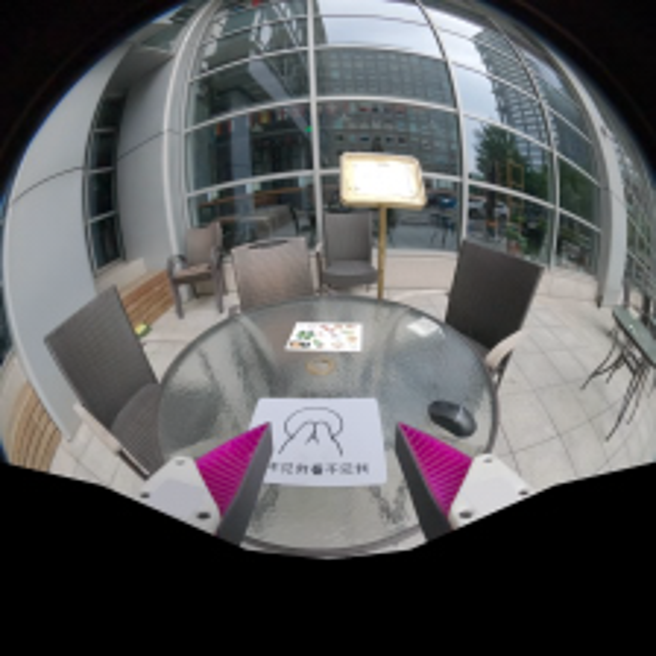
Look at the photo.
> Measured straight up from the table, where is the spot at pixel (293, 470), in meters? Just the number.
0.000
